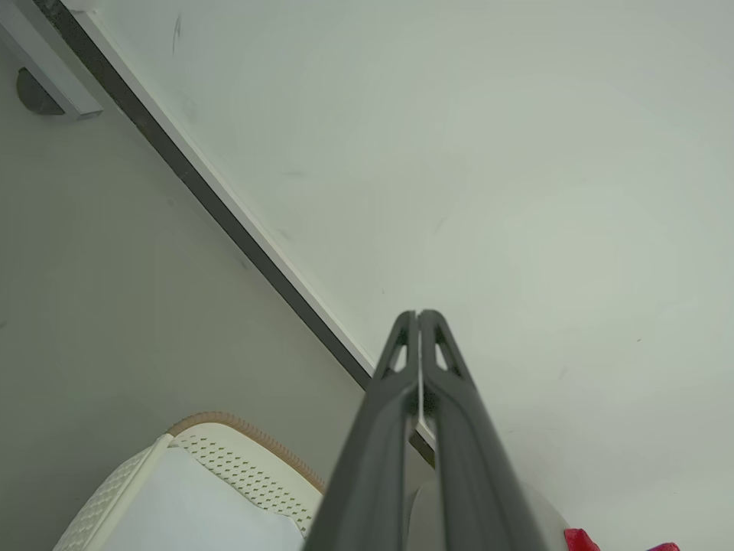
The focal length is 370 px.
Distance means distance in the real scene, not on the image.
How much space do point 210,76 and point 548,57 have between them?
1.711 feet

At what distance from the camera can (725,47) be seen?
0.440 metres

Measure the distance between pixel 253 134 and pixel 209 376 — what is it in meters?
0.408

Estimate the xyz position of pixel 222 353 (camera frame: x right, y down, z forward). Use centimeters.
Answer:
(-23.9, 13.1, 64.4)

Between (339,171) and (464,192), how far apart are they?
0.712ft

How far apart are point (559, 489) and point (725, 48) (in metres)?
1.031

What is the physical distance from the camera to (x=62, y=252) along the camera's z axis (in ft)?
1.707

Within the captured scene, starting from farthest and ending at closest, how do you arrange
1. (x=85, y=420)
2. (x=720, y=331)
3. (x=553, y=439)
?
(x=553, y=439) → (x=720, y=331) → (x=85, y=420)

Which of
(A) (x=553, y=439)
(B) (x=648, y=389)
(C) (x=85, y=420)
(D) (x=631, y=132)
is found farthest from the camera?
(A) (x=553, y=439)

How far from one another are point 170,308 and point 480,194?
1.738ft

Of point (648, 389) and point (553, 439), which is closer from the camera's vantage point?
point (648, 389)

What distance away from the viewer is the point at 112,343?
51.9 cm

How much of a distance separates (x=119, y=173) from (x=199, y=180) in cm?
12.3

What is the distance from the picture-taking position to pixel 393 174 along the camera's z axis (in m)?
0.639

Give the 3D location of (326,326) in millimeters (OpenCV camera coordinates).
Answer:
(-85, 112, 825)

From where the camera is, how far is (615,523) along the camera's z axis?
955 millimetres

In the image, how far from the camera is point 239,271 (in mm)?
754

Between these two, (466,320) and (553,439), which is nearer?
(466,320)

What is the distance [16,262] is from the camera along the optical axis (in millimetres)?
474

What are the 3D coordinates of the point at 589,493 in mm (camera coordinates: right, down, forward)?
(607, 597, 914)

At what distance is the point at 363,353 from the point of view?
0.845 metres

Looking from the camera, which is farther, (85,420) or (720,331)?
(720,331)

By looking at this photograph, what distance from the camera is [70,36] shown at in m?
0.636
